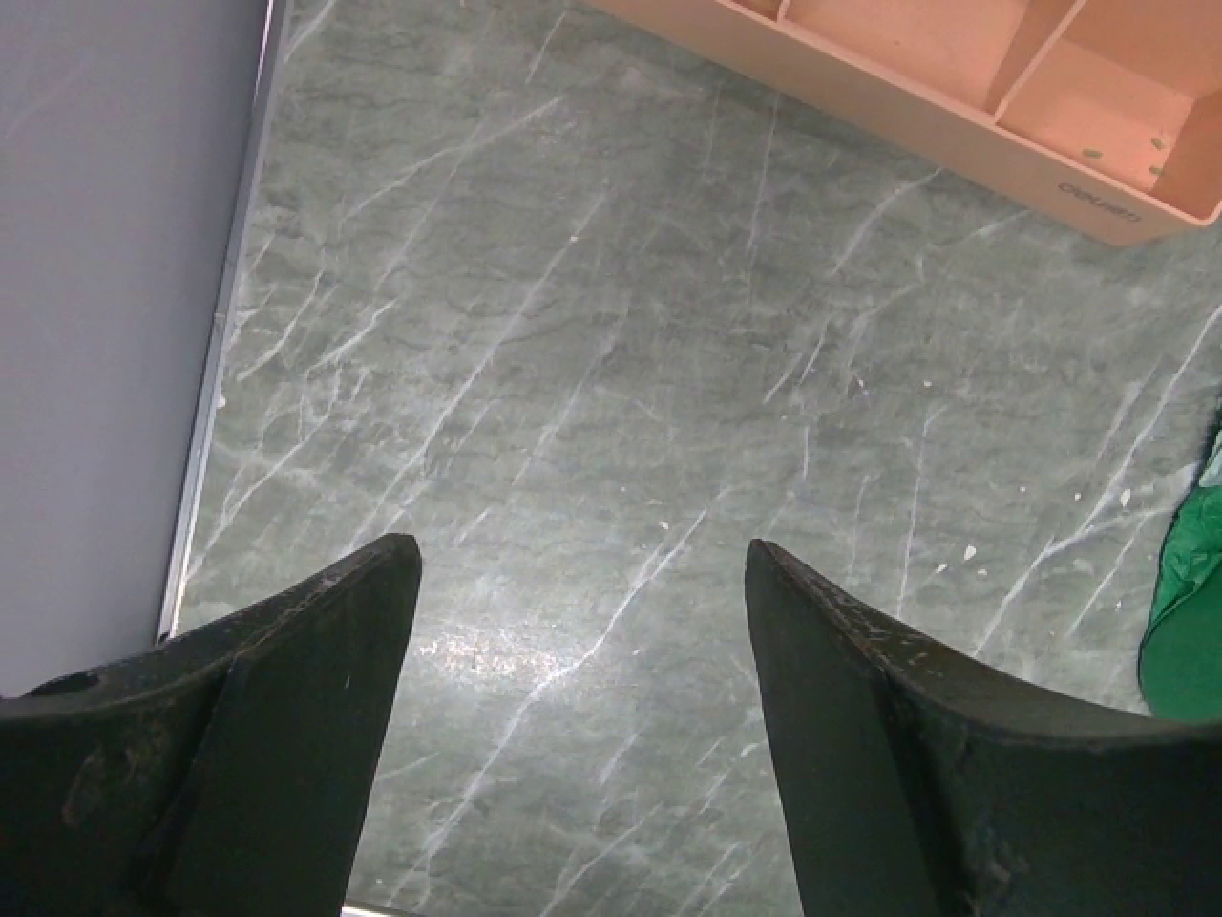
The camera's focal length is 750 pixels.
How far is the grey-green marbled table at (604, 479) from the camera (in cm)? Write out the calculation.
Physical size ≈ 39.2 cm
Opposite edges: (213, 404), (1151, 584)
Size in the image = sqrt((1151 - 213)^2 + (584 - 404)^2) = 955 px
Distance from the camera = focal length * physical size / size in the image = 750 * 39.2 / 955 = 30.8 cm
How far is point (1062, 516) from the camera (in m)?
0.305
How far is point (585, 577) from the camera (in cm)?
30.6
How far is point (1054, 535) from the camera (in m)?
0.306
